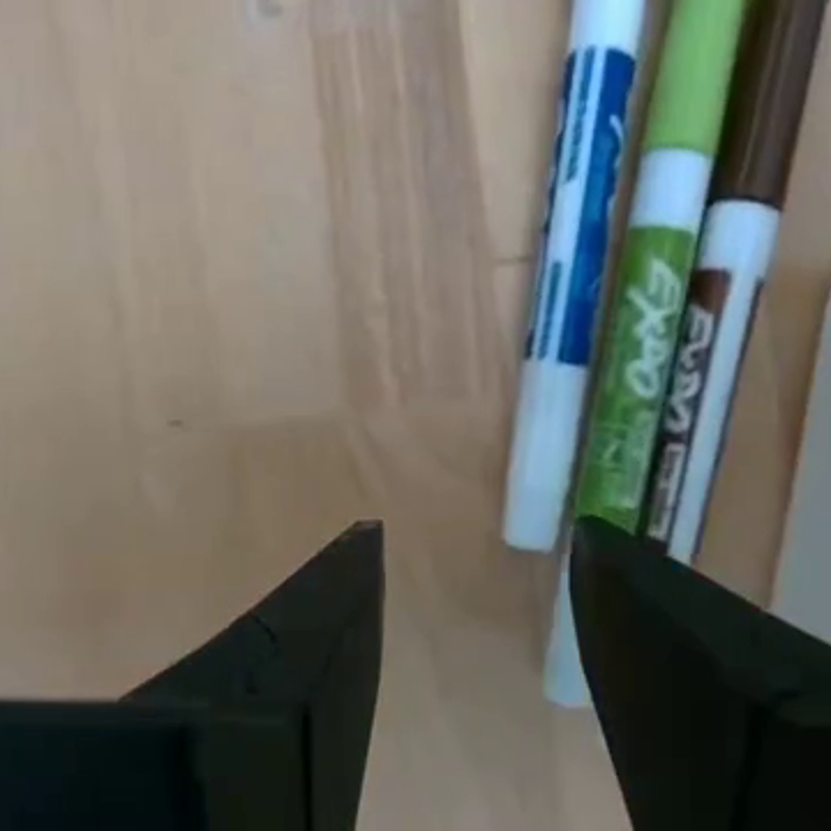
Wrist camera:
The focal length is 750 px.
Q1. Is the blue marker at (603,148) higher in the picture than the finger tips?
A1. yes

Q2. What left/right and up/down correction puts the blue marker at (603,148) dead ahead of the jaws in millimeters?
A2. right by 21mm / up by 55mm

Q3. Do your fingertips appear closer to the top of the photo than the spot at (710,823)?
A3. yes

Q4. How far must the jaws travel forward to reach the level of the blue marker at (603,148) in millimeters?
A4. roughly 26mm

